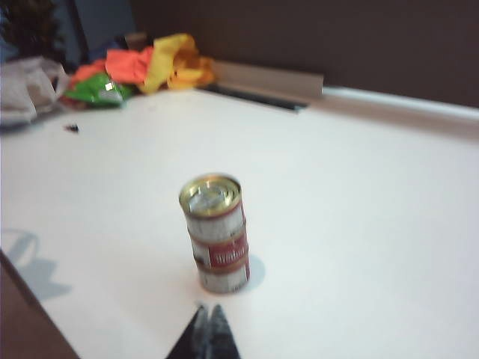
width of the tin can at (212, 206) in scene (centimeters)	4.9
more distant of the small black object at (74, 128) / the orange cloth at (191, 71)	orange cloth
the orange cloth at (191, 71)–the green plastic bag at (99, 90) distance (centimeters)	25.5
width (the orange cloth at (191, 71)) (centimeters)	10.6
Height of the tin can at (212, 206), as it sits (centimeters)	10.8
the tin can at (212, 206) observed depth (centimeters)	28.2
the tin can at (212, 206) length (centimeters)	11.4
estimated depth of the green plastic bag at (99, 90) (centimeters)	82.9
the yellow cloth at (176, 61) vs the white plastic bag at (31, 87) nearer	white plastic bag
